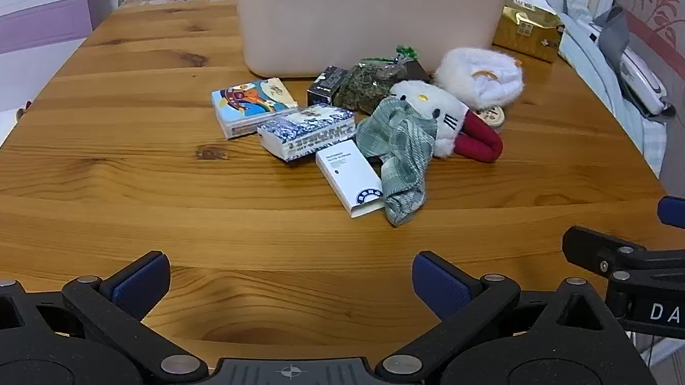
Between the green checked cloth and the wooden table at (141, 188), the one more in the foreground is the green checked cloth.
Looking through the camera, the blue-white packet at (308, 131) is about 10.8 in away.
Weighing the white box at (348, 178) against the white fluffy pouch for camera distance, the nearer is the white box.
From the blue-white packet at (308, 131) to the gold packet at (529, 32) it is 15.3 in.
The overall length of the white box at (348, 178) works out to 2.3 in.
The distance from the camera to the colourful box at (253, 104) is 12.3 in.
